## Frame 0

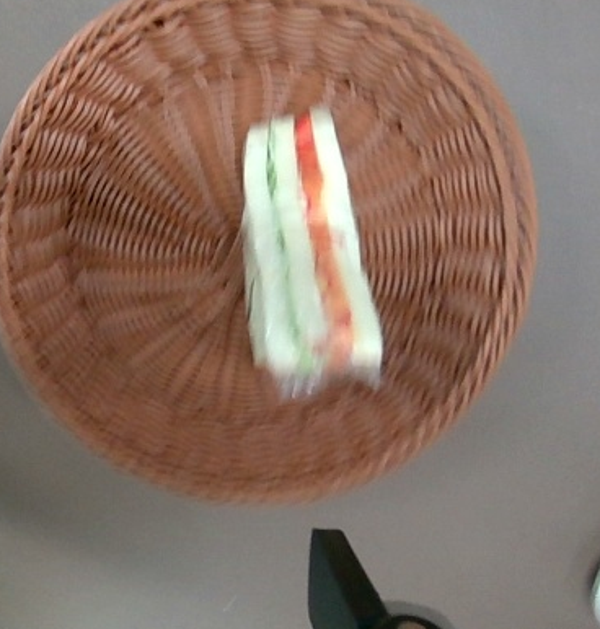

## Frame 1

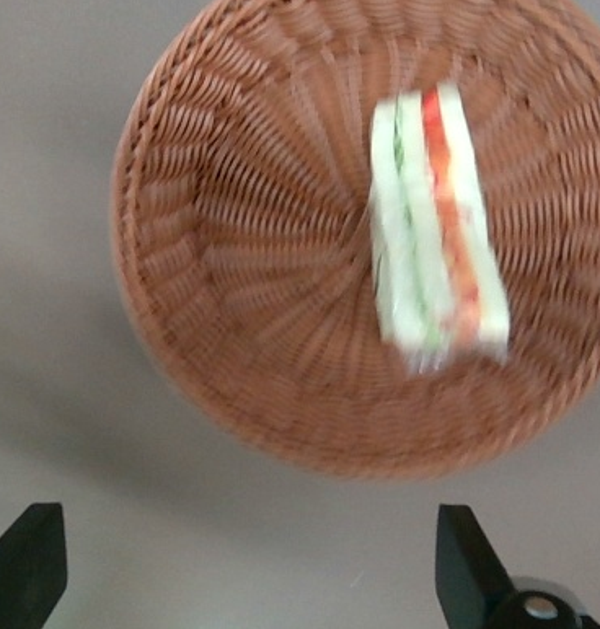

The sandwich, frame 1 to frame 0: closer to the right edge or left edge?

left edge

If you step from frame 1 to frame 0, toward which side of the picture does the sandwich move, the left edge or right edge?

left edge

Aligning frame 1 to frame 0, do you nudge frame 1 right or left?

left

